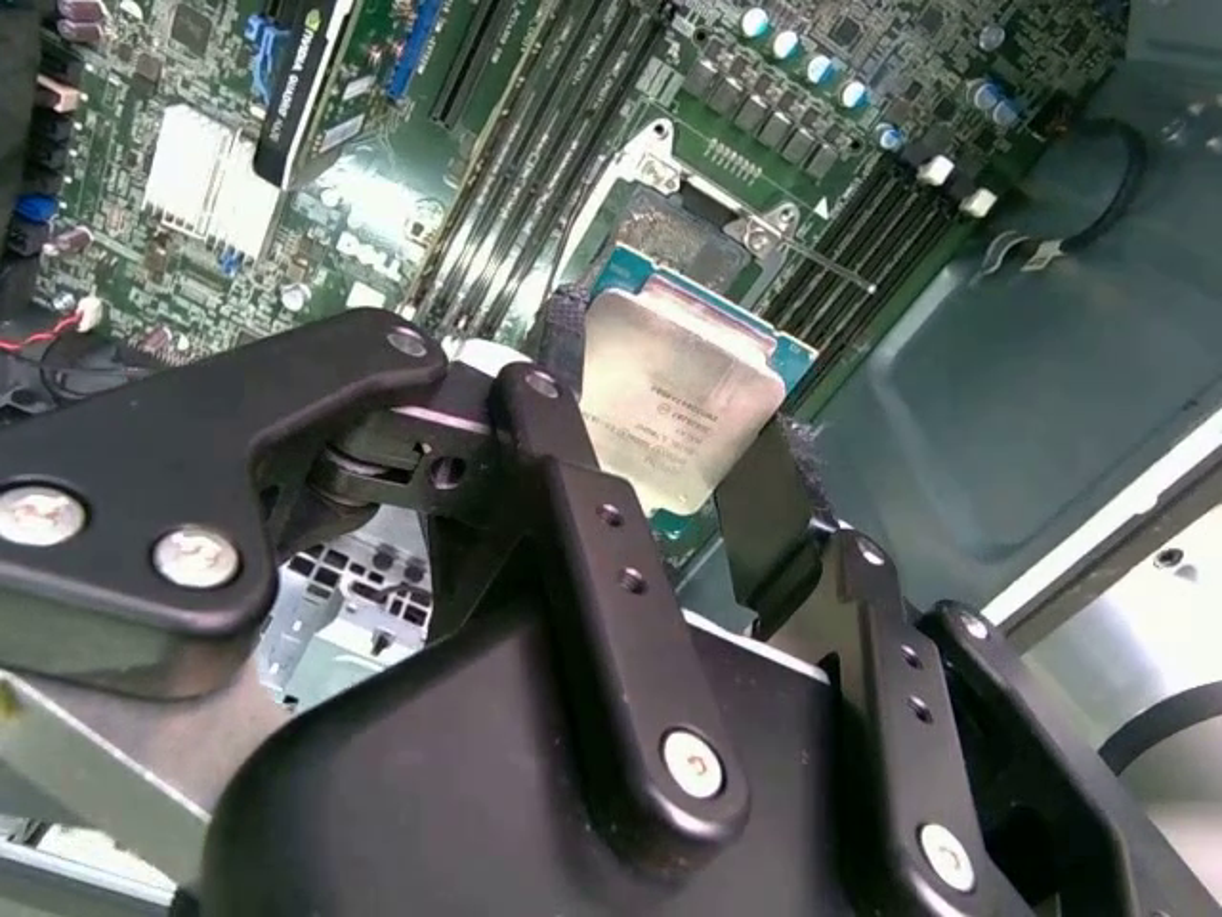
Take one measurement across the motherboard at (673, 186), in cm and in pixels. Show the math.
Actual size ≈ 35.4 cm
Edge pixels: (63, 186), (1012, 186)
Size in the image = 1012 − 63 = 949 px
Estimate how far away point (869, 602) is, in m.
0.105
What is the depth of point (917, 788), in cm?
7.3
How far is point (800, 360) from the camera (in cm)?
14.6
